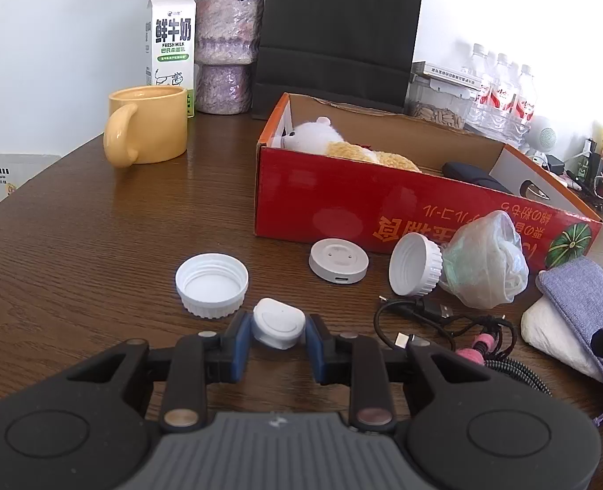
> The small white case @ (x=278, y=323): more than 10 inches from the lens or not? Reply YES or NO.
NO
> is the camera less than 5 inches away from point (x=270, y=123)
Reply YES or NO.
NO
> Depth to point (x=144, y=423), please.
2.1 inches
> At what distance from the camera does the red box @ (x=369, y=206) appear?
8.8 inches
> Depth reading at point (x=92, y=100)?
24.4 inches
